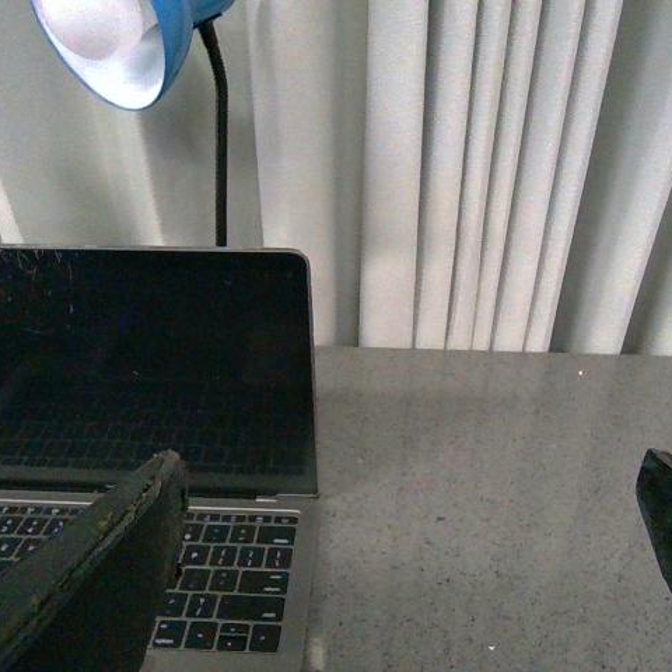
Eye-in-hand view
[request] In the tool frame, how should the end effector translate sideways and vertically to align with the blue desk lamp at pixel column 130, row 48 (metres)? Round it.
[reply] 0.15 metres to the left and 0.06 metres up.
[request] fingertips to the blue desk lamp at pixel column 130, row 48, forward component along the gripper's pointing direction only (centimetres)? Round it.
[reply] 32 centimetres.
